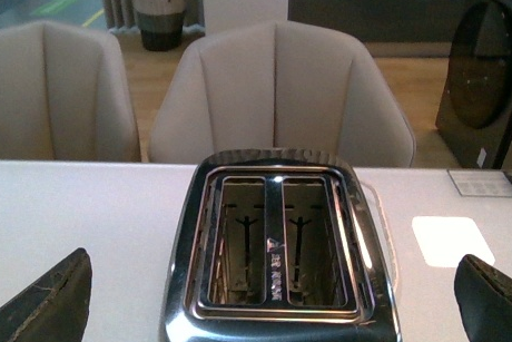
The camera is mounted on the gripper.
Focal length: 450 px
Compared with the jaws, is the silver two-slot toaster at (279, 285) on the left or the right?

right

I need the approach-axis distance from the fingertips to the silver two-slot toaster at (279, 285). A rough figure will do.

13 centimetres

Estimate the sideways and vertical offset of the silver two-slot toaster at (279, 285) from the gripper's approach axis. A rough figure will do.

right: 2 centimetres / down: 14 centimetres

